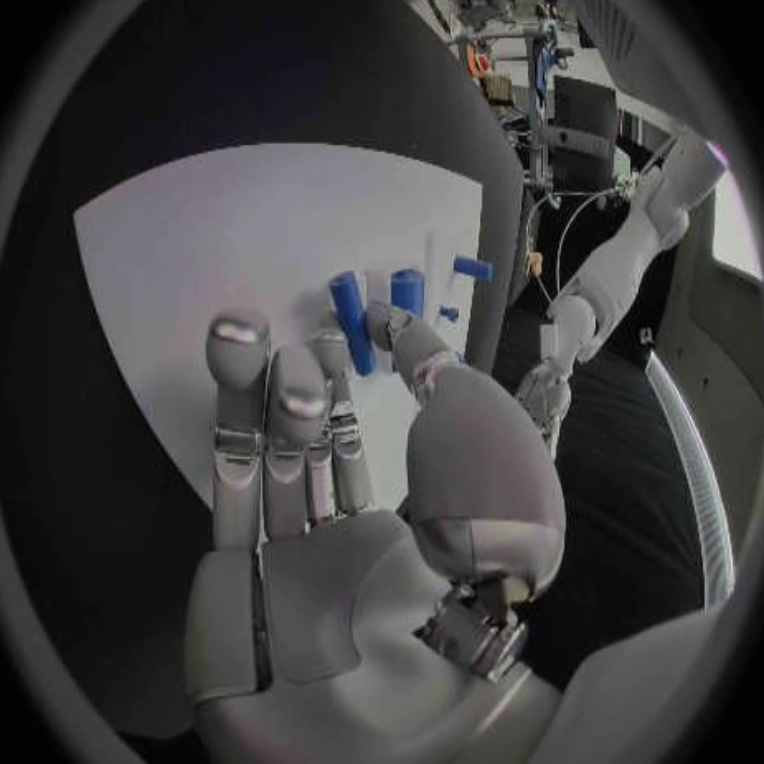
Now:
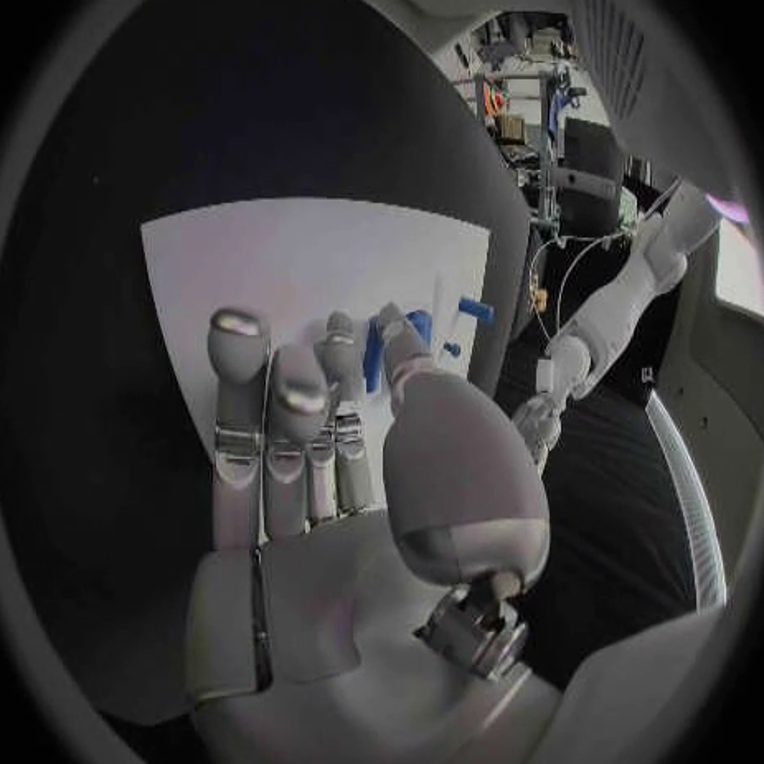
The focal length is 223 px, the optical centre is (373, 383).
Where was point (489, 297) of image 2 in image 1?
[486, 253]
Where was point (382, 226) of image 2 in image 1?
[359, 177]
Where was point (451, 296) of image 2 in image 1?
[444, 255]
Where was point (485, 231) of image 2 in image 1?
[478, 185]
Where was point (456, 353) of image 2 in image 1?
[453, 319]
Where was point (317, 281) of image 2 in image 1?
[285, 245]
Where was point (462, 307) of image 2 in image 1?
[458, 267]
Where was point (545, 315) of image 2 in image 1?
[542, 278]
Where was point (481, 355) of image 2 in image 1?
[479, 319]
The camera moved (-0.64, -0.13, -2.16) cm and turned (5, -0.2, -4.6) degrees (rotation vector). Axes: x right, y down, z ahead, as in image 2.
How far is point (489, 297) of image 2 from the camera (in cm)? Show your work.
Same point in image 1: (486, 253)
Lens distortion: too large to triangulate
Estimated depth: about 36.6 cm
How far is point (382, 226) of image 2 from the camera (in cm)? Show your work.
Same point in image 1: (359, 177)
Lens distortion: too large to triangulate
Estimated depth: about 14.5 cm
